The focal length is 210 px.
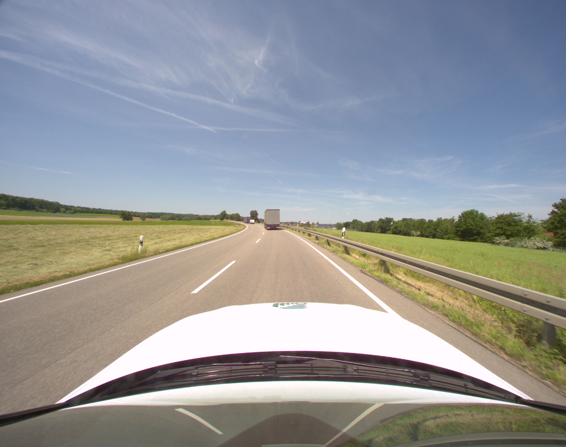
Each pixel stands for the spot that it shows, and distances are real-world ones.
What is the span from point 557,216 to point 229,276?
224 feet

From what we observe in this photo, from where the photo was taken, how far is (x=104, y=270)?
7345 millimetres

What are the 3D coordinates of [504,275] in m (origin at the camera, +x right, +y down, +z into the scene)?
(4.68, 1.12, 4.56)

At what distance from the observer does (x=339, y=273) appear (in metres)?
6.11

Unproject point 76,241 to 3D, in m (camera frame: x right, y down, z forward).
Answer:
(-21.76, 1.92, 21.87)

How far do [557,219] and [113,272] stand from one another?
71.7 m

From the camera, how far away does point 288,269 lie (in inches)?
273

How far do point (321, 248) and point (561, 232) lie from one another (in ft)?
202

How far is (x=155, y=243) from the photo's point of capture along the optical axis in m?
22.6

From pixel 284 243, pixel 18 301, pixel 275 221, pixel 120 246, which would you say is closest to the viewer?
pixel 18 301

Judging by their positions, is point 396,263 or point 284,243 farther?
point 284,243

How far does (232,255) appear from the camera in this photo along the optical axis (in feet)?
33.5

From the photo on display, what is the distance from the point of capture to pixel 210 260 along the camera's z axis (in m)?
9.03

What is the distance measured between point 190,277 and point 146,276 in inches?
56.0

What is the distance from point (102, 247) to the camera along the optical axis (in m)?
19.5

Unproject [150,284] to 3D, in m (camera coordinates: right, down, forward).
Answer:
(-3.53, 1.59, 5.48)

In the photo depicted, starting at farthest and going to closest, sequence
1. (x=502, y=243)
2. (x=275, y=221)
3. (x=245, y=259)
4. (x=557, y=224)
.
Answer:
(x=502, y=243) > (x=557, y=224) > (x=275, y=221) > (x=245, y=259)

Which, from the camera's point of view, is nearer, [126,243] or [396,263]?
[396,263]

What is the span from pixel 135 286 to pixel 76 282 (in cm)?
213

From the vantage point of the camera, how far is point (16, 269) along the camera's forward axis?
10.6 meters

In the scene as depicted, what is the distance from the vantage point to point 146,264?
26.9ft

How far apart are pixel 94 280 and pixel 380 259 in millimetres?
8502

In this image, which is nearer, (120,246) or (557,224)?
(120,246)
